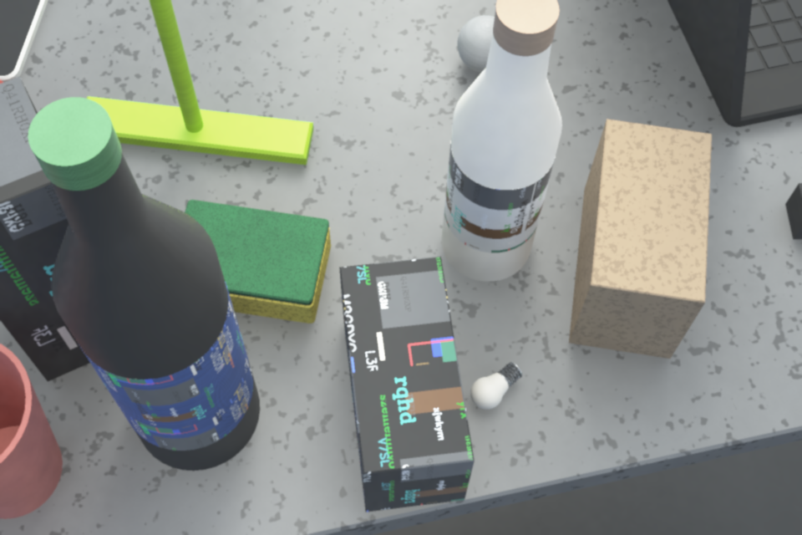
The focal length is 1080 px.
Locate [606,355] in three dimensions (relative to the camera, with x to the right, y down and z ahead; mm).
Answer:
(130, 56, 679)

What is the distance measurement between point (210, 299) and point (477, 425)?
231mm

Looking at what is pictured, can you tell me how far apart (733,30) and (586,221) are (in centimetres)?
14.6

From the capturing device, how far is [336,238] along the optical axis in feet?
2.345

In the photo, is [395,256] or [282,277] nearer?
[282,277]

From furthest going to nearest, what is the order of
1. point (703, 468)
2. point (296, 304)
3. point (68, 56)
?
point (703, 468) → point (68, 56) → point (296, 304)

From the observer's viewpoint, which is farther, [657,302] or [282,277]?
[282,277]

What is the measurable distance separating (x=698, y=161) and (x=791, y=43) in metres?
0.196

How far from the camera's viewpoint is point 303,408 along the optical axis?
0.660m

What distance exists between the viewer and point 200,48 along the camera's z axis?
0.785m

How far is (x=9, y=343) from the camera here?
677mm

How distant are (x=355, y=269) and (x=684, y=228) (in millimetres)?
193

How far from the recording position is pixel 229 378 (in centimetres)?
56.1

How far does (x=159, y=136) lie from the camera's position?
0.735 meters

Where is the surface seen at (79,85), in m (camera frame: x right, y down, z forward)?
(-0.230, -0.130, 0.768)

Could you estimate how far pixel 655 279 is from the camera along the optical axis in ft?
1.999

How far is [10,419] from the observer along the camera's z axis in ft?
2.102
